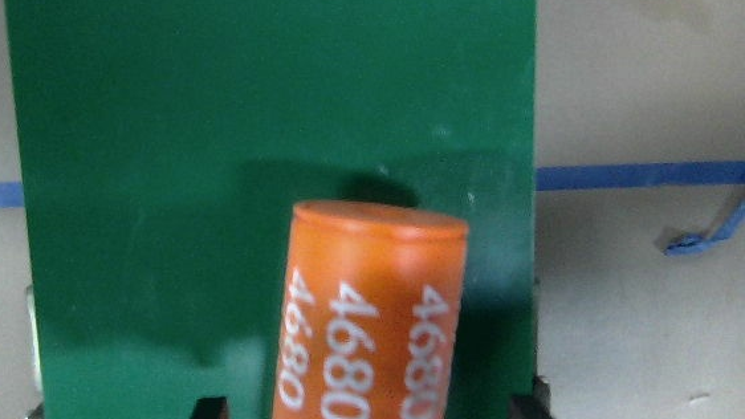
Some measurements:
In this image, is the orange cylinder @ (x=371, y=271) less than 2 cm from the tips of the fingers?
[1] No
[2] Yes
1
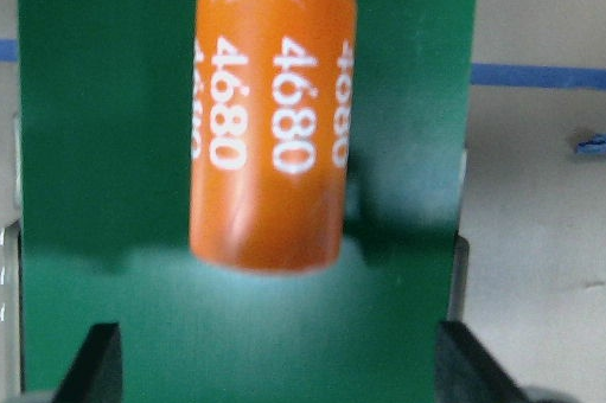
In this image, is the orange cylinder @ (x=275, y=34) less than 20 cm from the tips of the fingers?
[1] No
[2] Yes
2
